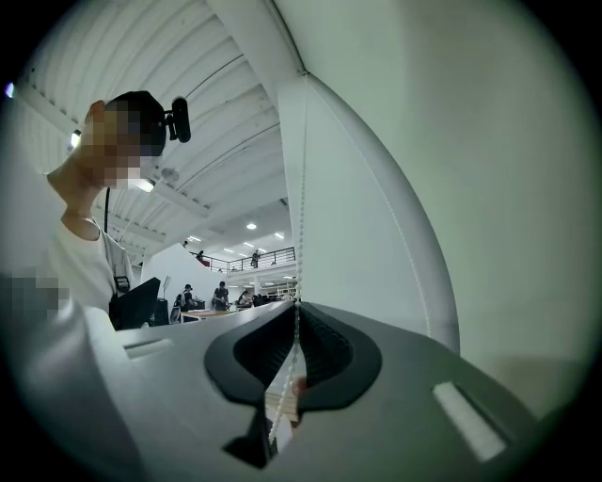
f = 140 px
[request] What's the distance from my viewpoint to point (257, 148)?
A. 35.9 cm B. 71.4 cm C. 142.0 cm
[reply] C.
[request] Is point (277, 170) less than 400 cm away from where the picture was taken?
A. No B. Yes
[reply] B.
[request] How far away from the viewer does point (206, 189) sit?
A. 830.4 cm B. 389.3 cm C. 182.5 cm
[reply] C.
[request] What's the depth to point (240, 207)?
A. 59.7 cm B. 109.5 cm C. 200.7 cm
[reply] C.
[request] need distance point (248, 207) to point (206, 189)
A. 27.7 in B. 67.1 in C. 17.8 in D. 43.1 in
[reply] A.
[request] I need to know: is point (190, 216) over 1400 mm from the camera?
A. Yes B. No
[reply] A.
